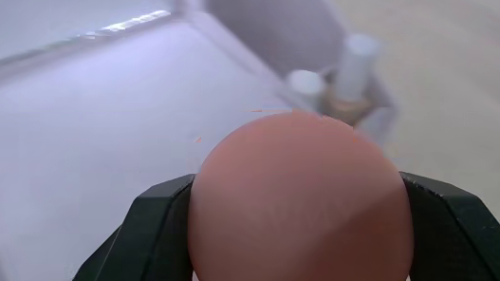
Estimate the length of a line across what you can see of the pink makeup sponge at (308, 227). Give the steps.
Real size ≈ 5.0 cm
Edges: (189, 227), (411, 227)
Size in the image = 411 - 189 = 222 px
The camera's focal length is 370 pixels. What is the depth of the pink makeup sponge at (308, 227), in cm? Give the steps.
Depth = focal length · real size / size in the image = 370 · 5.0 / 222 = 8.3 cm
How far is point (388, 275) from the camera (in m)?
0.080
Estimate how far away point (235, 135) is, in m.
0.092
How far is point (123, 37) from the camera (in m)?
0.243
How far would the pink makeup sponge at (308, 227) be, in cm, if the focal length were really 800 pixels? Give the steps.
Depth = focal length · real size / size in the image = 800 · 5.0 / 222 = 18.0 cm
